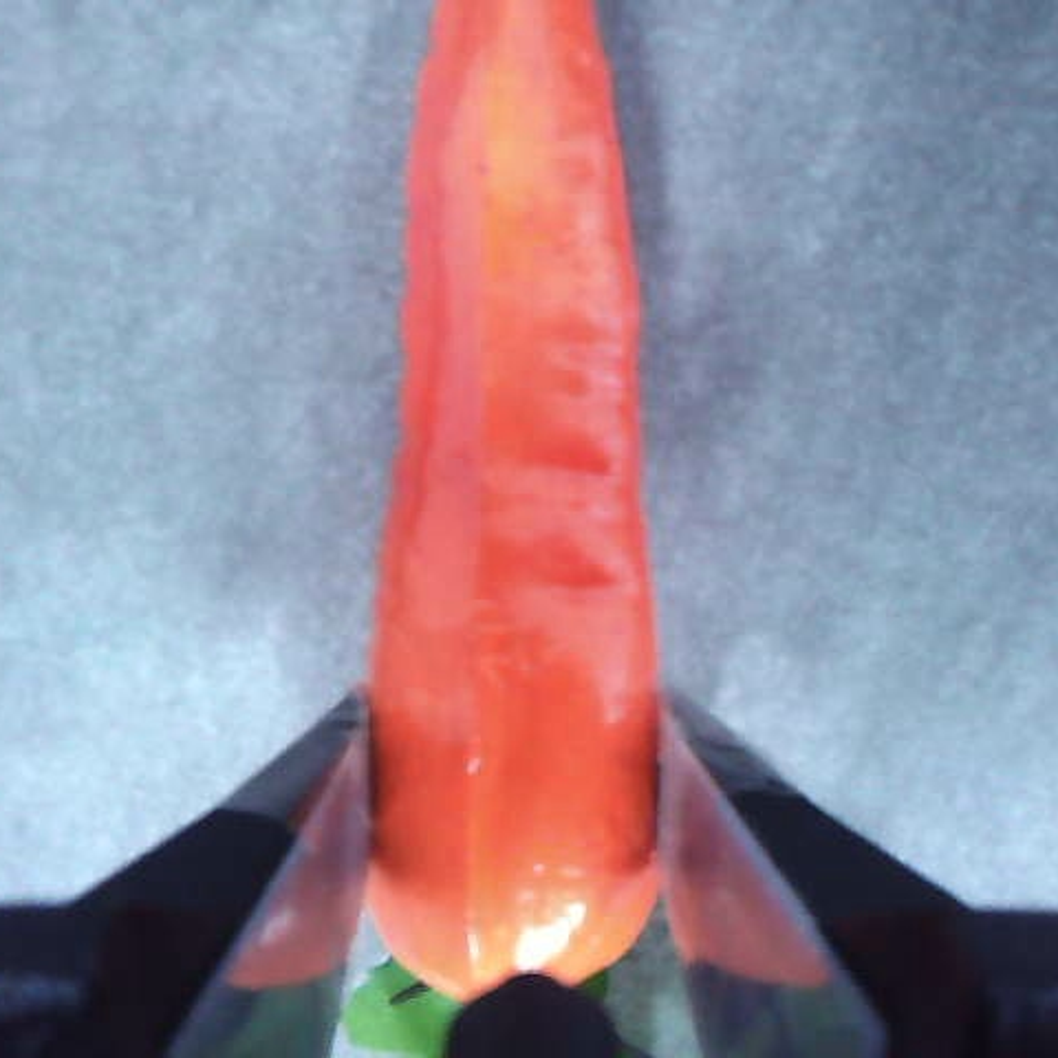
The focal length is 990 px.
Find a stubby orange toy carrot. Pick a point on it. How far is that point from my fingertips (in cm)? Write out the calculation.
Where the fingertips would meet: at (514, 717), depth ≈ 13.4 cm
Stubby orange toy carrot: at (514, 717), depth ≈ 11.0 cm
Forward = object depth − fingertip depth = 11.0 − 13.4 = -2.4 cm
Right of the fingertips ≈ 0.0 cm
Down from the fingertips ≈ -0.5 cm
Distance = √(forward² + right² + down²) = √((-2.4)² + 0.0² + (-0.5)²) = 2.5 cm
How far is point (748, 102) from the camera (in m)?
0.13
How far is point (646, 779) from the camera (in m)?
0.12
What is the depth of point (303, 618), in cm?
15.0
